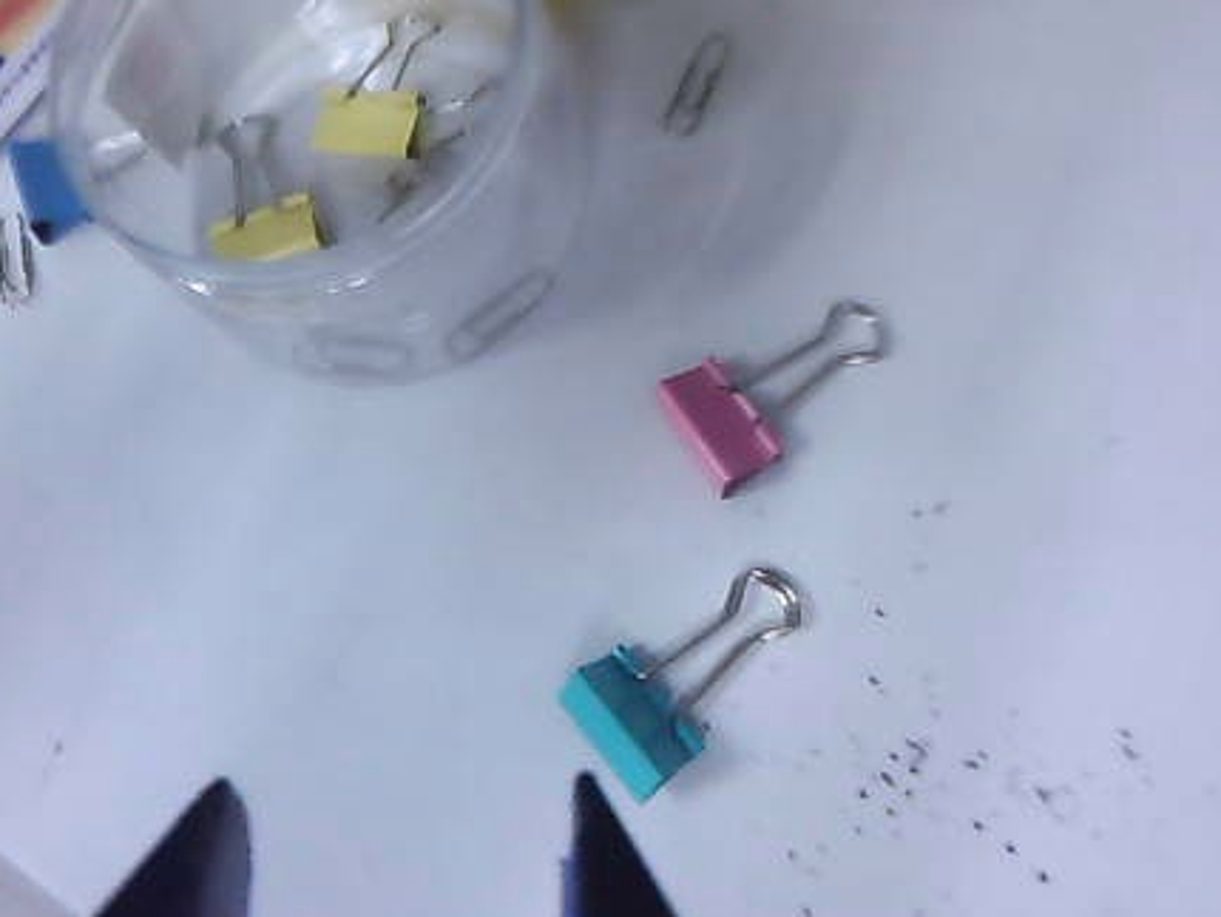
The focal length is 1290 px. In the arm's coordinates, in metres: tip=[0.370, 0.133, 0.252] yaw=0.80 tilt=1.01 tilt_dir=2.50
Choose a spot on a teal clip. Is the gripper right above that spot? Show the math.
Teal clip: at (643, 728)
Where the gripper would land: (660, 871)
Offset right in the image ≈ -0.001 m
Offset up in the image ≈ 0.024 m
Image right, in the arm's axes = (cos(yaw), sin(yaw)) = (cos(0.80), sin(0.80)) = (0.697, 0.717)
Image up, in the arm's axes = (-sin(yaw), cos(yaw)) = (-0.717, 0.697)
Move = offset right × image right + offset up × image up = -0.001 × (0.697, 0.717) + 0.024 × (-0.717, 0.697) = (-0.018, 0.016) m
Goal = tip + move = (0.370, 0.133) + (-0.018, 0.016) = (0.352, 0.149) m
Length of the move = √((-0.018)² + 0.016²) = 0.024 m
Lined up (within 0.02 m)? 0.024 ≥ 0.02, so no
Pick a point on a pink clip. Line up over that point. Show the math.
Pink clip: at (711, 410)
Where the gripper would land: (660, 871)
Offset right in the image ≈ 0.013 m
Offset up in the image ≈ 0.087 m
Image right, in the arm's axes = (cos(yaw), sin(yaw)) = (cos(0.80), sin(0.80)) = (0.697, 0.717)
Image up, in the arm's axes = (-sin(yaw), cos(yaw)) = (-0.717, 0.697)
Move = offset right × image right + offset up × image up = 0.013 × (0.697, 0.717) + 0.087 × (-0.717, 0.697) = (-0.053, 0.070) m
Goal = tip + move = (0.370, 0.133) + (-0.053, 0.070) = (0.317, 0.203) m
Length of the move = √((-0.053)² + 0.070²) = 0.088 m
Lined up already (within 0.02 m)? 0.088 ≥ 0.02, so no
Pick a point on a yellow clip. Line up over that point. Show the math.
Yellow clip: at (359, 123)
Where the gripper would land: (660, 871)
Offset right in the image ≈ -0.066 m
Offset up in the image ≈ 0.158 m
Image right, in the arm's axes = (cos(yaw), sin(yaw)) = (cos(0.80), sin(0.80)) = (0.697, 0.717)
Image up, in the arm's axes = (-sin(yaw), cos(yaw)) = (-0.717, 0.697)
Move = offset right × image right + offset up × image up = -0.066 × (0.697, 0.717) + 0.158 × (-0.717, 0.697) = (-0.159, 0.063) m
Goal = tip + move = (0.370, 0.133) + (-0.159, 0.063) = (0.211, 0.196) m
Length of the move = √((-0.159)² + 0.063²) = 0.171 m
Lined up already (within 0.02 m)? 0.171 ≥ 0.02, so no
